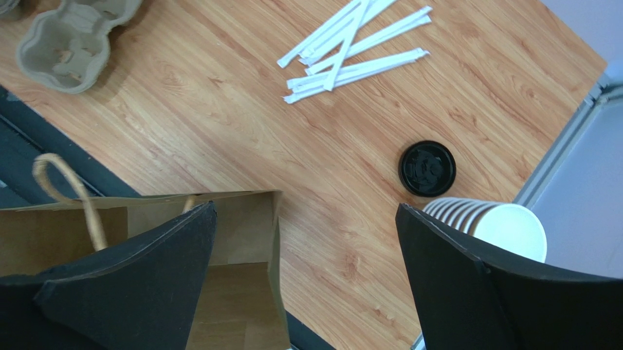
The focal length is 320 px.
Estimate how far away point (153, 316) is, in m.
0.090
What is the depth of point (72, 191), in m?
0.448
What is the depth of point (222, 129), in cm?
48.2
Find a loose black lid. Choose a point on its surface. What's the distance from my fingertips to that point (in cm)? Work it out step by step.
Where the fingertips would meet: at (306, 210), depth ≈ 14.9 cm
Loose black lid: at (427, 168), depth ≈ 50.6 cm
Forward = object depth − fingertip depth = 50.6 − 14.9 = 35.7 cm
Right of the fingertips ≈ 19.3 cm
Down from the fingertips ≈ -2.6 cm
Distance = √(forward² + right² + down²) = √(35.7² + 19.3² + (-2.6)²) = 40.7 cm
